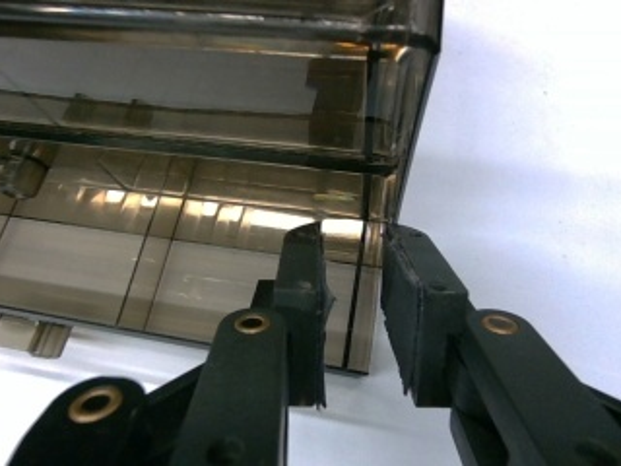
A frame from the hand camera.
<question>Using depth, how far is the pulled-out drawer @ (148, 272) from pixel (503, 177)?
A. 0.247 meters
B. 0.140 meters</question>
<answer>B. 0.140 meters</answer>
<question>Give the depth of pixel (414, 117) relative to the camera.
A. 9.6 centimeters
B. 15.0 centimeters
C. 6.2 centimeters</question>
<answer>C. 6.2 centimeters</answer>
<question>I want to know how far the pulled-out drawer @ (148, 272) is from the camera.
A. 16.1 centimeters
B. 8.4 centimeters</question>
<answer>A. 16.1 centimeters</answer>
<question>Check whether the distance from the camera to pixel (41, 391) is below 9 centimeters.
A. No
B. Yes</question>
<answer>A. No</answer>
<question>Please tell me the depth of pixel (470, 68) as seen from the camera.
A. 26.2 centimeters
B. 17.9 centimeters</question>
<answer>B. 17.9 centimeters</answer>
